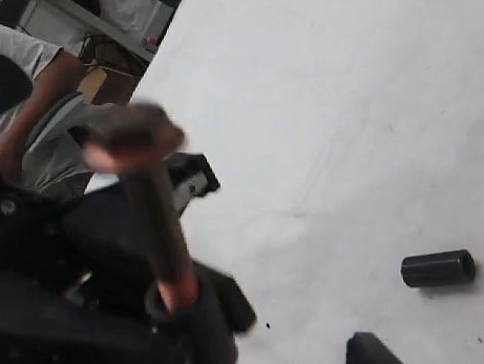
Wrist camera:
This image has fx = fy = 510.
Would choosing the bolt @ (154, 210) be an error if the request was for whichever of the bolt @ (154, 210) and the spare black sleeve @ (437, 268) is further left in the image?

no

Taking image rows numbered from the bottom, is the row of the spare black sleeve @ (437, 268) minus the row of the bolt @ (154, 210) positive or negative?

negative

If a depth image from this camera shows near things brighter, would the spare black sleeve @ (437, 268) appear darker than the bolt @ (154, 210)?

yes

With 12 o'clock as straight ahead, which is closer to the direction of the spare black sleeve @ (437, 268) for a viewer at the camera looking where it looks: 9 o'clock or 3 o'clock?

3 o'clock

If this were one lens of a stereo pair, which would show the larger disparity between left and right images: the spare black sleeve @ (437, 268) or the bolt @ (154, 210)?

the bolt

